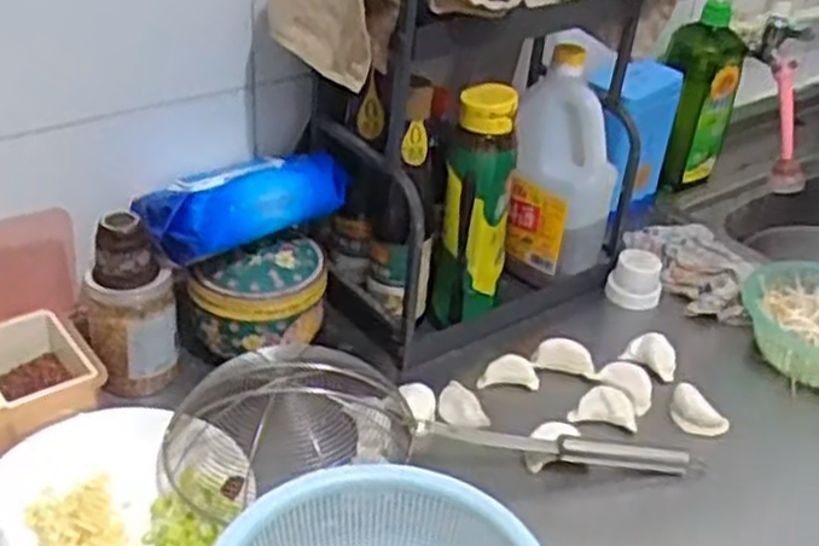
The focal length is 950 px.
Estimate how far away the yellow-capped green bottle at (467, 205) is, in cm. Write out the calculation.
Edge pixels: (489, 82), (462, 321)
Real size ≈ 23.3 cm
Size in pixels = √((489 - 462)² + (321 - 82)²) = 241 px
Depth = focal length × real size / size in pixels = 950 × 23.3 / 241 = 91.8 cm
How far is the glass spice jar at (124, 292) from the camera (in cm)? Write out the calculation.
Edge pixels: (118, 210), (140, 397)
Real size ≈ 16.5 cm
Size in pixels = √((140 - 118)² + (397 - 210)²) = 188 px
Depth = focal length × real size / size in pixels = 950 × 16.5 / 188 = 83.4 cm
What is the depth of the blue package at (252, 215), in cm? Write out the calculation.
Edge pixels: (150, 235), (342, 166)
Real size ≈ 18.3 cm
Size in pixels = √((342 - 150)² + (235 - 166)²) = 204 px
Depth = focal length × real size / size in pixels = 950 × 18.3 / 204 = 85.2 cm
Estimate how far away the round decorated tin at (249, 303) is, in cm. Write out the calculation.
Edge pixels: (186, 290), (326, 290)
Real size ≈ 13.0 cm
Size in pixels = 326 - 186 = 140 px
Depth = focal length × real size / size in pixels = 950 × 13.0 / 140 = 88.2 cm
